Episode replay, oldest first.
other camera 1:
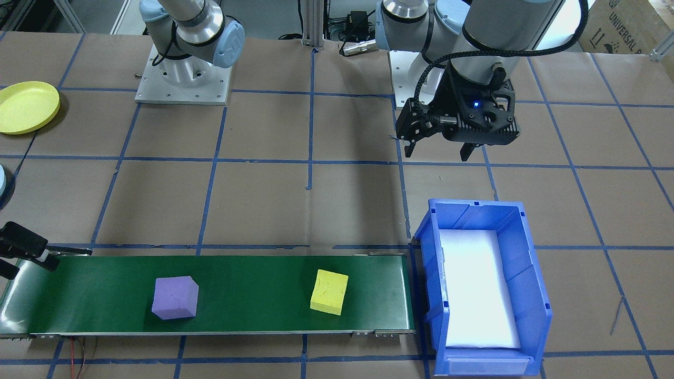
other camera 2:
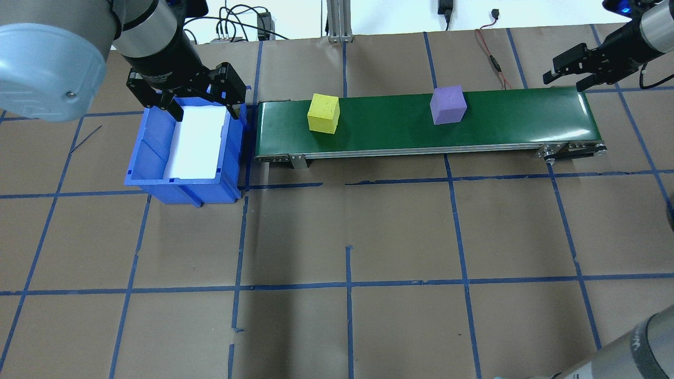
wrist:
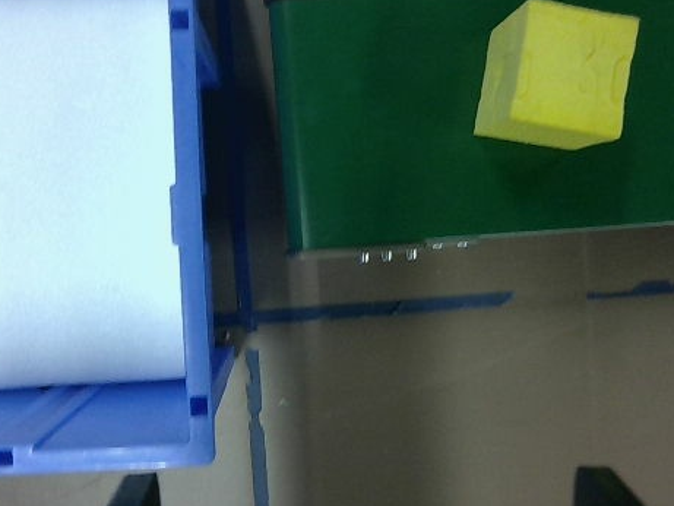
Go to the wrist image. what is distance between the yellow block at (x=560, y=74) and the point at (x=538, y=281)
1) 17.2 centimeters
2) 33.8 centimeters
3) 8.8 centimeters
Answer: 1)
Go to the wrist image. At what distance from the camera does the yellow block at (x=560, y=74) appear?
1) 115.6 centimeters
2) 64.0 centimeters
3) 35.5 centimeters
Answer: 3)
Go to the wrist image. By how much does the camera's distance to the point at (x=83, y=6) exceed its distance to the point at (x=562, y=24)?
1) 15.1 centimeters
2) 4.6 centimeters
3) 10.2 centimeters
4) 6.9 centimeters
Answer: 4)
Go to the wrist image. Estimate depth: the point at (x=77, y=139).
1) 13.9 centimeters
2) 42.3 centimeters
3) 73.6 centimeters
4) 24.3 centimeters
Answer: 2)
